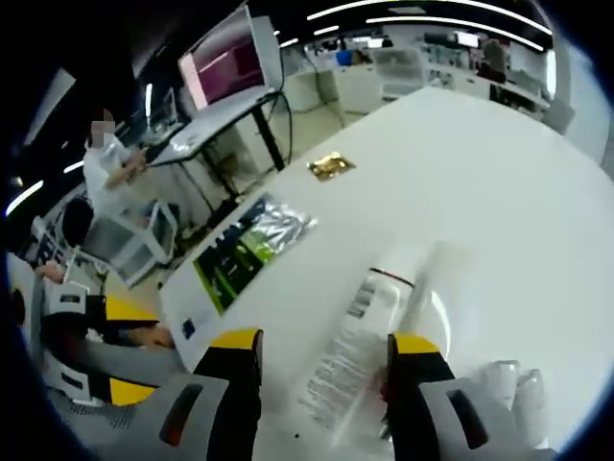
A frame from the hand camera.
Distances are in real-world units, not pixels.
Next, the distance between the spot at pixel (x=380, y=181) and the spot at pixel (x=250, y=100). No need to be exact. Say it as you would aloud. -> Thirty-two centimetres
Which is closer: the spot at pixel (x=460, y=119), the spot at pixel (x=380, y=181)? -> The spot at pixel (x=380, y=181)
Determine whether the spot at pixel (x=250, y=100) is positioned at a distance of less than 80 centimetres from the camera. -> Yes
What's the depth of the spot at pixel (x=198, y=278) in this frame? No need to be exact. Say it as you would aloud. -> Twenty-four centimetres
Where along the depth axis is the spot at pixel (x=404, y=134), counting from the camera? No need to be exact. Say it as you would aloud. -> Thirty-five centimetres
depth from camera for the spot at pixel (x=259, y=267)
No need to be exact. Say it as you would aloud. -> Twenty-two centimetres
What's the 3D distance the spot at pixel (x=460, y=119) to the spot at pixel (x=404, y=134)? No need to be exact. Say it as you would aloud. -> Twenty-two centimetres
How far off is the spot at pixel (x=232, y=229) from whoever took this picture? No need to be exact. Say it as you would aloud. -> Twenty-eight centimetres
